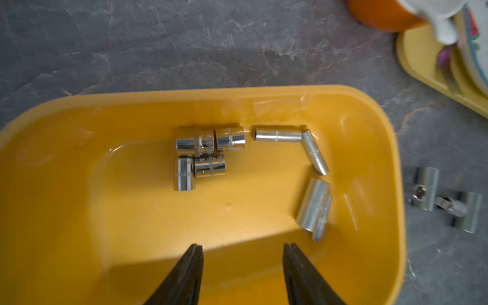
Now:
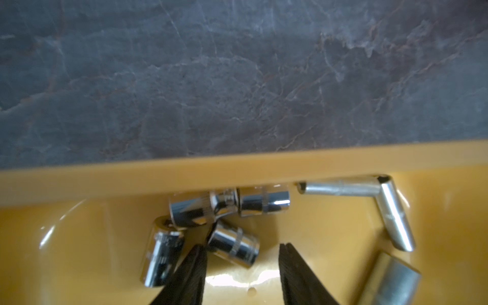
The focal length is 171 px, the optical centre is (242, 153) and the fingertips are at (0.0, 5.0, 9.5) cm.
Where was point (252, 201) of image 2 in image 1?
[223, 141]
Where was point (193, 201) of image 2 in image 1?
[189, 140]
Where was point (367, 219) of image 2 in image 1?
[299, 159]
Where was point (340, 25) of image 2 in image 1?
[273, 42]
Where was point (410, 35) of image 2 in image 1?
[316, 47]
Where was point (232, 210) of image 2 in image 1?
[211, 150]
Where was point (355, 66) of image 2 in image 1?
[284, 66]
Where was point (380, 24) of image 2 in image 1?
[297, 41]
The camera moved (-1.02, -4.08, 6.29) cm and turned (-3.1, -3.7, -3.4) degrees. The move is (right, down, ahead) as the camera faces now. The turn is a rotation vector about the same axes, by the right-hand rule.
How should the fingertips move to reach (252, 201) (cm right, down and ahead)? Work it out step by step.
Same point in image 1: (223, 141)
Lens distortion: small
With the camera's turn undone = (223, 141) rotated by (3.1, 3.7, 3.4) degrees = (235, 131)
Disparity in y = 131 - 201 = -70 px
Pixels from centre = 131 - 153 = -22 px
Depth = (focal length × move down - pixels from centre × move ahead) / disparity = (171 × (-4.08) - (-22) × 6.29) / (-70) = (-697.68 - (-138.38)) / (-70) = -559.3 / (-70) = 8.0 cm
Right of the camera = (x - centre x) × depth / focal length = (252 - 242) × 8.0 / 171 = 0.5 cm
Down from the camera = (y - centre y) × depth / focal length = (201 - 153) × 8.0 / 171 = 2.2 cm
From the fingertips = (right, down, depth) - fingertips = (0.5, 2.2, 8.0) - (0.0, 5.0, 9.5) = (0.5, -2.8, -1.5) cm
Would the fingertips close on that exact spot? no
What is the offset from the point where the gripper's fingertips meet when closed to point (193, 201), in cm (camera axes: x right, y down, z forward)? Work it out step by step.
Same point in image 1: (189, 140)
Lens distortion: small
With the camera's turn undone = (189, 140) rotated by (3.1, 3.7, 3.4) degrees = (202, 128)
Disparity in y = 128 - 201 = -73 px
Pixels from centre = 128 - 153 = -25 px
Depth = (focal length × move down - pixels from centre × move ahead) / disparity = (171 × (-4.08) - (-25) × 6.29) / (-73) = (-697.68 - (-157.25)) / (-73) = -540.43 / (-73) = 7.4 cm
Right of the camera ≈ -2.1 cm
Down from the camera ≈ 1.9 cm
From the fingertips = (right, down, depth) - fingertips = (-2.1, 1.9, 7.4) - (0.0, 5.0, 9.5) = (-2.1, -3.1, -2.1) cm
Would the fingertips close on that exact spot? no
